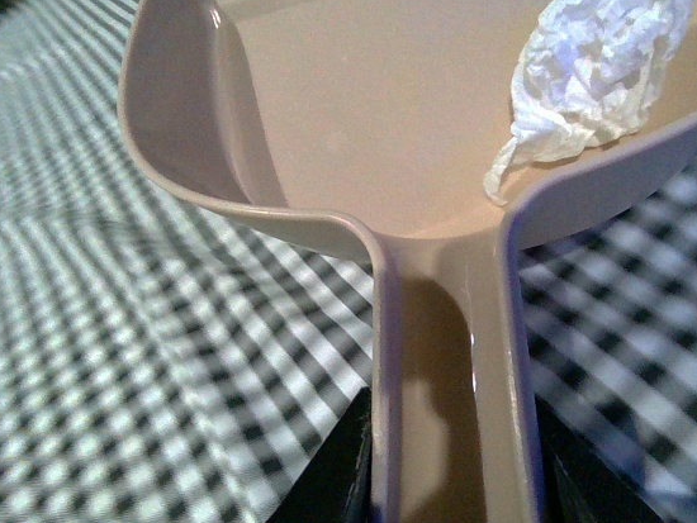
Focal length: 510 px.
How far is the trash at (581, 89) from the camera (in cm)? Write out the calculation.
Real size ≈ 4.7 cm
Edges: (517, 62), (647, 118)
Size in pixels = √((647 − 517)² + (118 − 62)²) = 142 px
Depth = focal length × real size ÷ size in pixels = 510 × 4.7 ÷ 142 = 16.9 cm
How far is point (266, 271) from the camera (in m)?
0.292
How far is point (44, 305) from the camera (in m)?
0.351
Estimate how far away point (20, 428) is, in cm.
28.8
